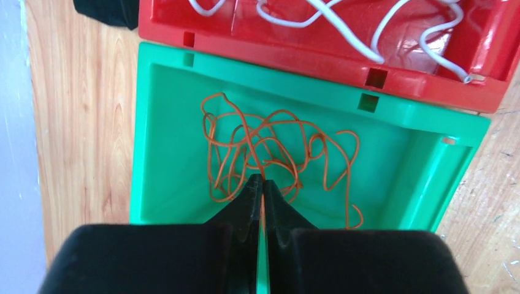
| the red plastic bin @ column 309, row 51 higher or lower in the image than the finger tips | higher |
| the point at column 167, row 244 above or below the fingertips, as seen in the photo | below |
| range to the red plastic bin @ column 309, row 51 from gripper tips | 3 inches |
